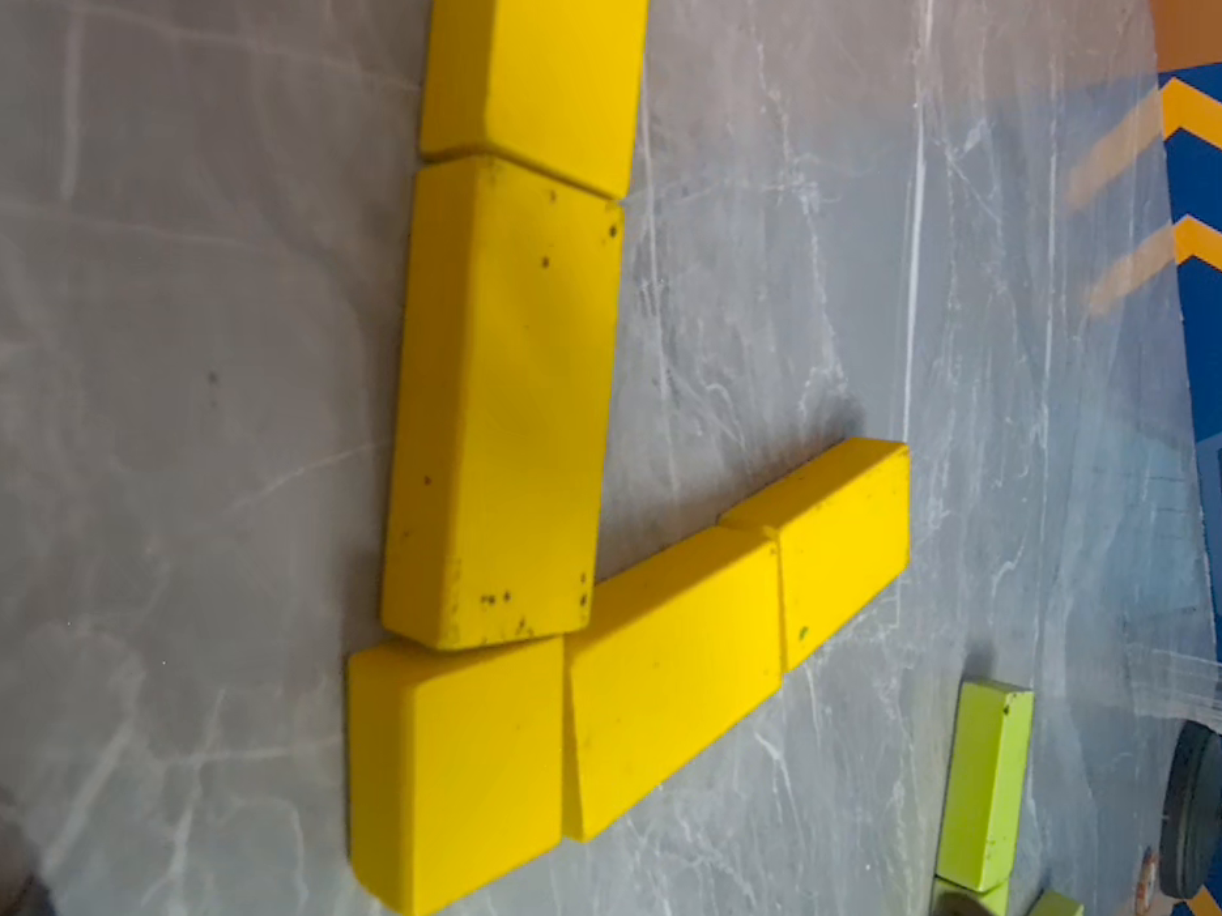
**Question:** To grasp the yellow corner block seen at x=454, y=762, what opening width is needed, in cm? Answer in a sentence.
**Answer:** A gripper closing on the yellow corner block seen at x=454, y=762 needs an opening of about 3.1 centimeters.

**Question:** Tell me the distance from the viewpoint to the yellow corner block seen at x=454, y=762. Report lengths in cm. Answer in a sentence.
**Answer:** In this image, the depth of the yellow corner block seen at x=454, y=762 is roughly 11.6 centimeters.

